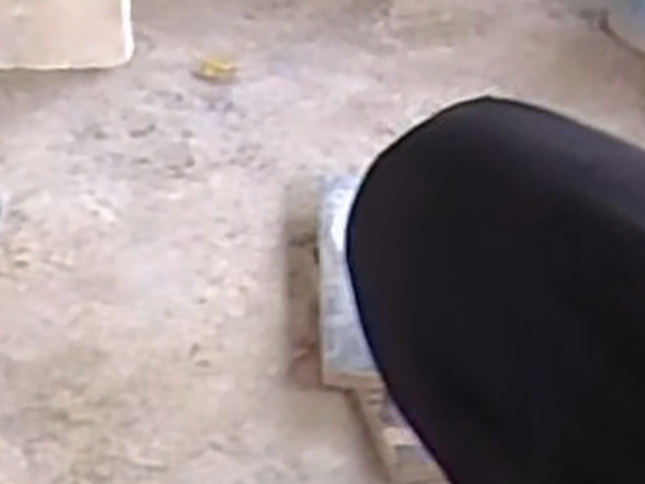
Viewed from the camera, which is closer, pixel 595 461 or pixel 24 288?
pixel 595 461

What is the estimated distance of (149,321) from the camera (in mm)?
961

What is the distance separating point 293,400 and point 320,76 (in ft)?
1.65

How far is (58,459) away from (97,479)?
0.03 m

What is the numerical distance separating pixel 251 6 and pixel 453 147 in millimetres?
971

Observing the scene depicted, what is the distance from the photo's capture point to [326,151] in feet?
3.94

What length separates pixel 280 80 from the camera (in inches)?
51.36

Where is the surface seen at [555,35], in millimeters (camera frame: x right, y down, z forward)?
(280, -248, 1510)

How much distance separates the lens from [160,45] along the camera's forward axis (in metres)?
1.30

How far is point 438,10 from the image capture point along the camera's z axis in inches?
59.83

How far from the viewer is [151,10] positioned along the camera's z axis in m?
1.35

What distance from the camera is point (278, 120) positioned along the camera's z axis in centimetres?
122.7

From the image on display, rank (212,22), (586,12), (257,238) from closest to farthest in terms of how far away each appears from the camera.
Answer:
(257,238) → (212,22) → (586,12)

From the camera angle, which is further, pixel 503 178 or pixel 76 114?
pixel 76 114

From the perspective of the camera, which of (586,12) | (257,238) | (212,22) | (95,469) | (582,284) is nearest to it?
(582,284)

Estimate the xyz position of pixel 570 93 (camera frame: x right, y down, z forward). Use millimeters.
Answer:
(273, -163, 1384)

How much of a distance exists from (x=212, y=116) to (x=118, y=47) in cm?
12.4

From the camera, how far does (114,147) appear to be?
1142 mm

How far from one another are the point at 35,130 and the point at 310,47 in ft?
1.16

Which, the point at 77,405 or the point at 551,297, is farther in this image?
the point at 77,405

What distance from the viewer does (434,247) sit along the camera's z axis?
49.1 centimetres

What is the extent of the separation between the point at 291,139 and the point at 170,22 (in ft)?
0.80

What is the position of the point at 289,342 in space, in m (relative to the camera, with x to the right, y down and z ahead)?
(-0.025, 0.077, 0.973)
